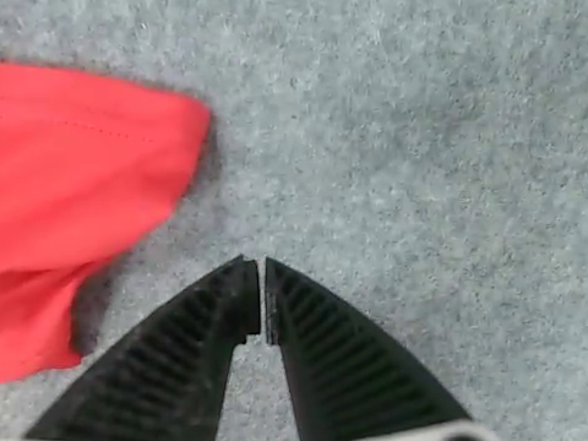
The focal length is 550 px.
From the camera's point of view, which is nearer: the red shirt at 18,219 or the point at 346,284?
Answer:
red shirt at 18,219
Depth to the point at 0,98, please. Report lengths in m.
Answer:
0.172
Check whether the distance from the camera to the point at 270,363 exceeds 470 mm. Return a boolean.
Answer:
False
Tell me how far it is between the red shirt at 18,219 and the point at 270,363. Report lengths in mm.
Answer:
103
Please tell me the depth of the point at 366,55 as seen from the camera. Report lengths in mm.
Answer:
188
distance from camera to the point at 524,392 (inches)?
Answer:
9.4
